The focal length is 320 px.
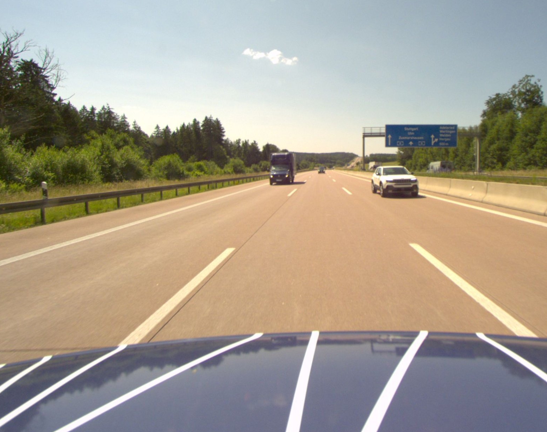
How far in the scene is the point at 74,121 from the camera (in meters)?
61.0

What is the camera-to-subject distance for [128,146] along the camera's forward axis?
51934mm

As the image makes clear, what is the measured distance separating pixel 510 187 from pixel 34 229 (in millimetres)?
15656

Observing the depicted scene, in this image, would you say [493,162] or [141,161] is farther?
[493,162]

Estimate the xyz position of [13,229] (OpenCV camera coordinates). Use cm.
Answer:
(-773, 30, 1103)

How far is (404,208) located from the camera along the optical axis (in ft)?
38.5

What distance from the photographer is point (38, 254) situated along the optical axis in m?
7.70

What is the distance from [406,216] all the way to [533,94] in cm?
7879

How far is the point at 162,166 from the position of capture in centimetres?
5697

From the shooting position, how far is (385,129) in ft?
171

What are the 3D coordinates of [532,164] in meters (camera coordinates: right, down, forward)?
(43.26, -8.38, 47.55)

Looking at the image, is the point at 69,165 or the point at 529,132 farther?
the point at 529,132

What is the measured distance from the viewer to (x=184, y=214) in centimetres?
1318

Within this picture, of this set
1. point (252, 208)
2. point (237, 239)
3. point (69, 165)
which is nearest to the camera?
point (237, 239)

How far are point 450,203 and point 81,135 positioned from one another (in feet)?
215

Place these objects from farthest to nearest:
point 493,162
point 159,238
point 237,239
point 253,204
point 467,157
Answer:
point 467,157 > point 493,162 > point 253,204 > point 159,238 > point 237,239

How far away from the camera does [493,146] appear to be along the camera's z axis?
60925mm

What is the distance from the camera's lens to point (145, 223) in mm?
11229

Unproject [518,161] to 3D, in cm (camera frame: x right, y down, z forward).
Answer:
(4560, -993, 5320)

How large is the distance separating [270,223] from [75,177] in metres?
29.8

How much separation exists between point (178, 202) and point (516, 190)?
15474 millimetres

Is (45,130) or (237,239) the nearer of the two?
(237,239)

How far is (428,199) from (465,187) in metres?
1.70
